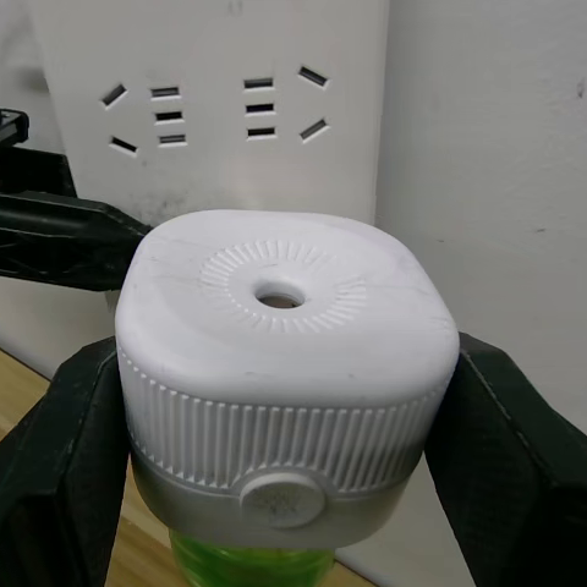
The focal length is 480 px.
Input: Does the mosquito repellent heater measure less than 4 inches from side to side? Reply YES or NO.
Output: YES.
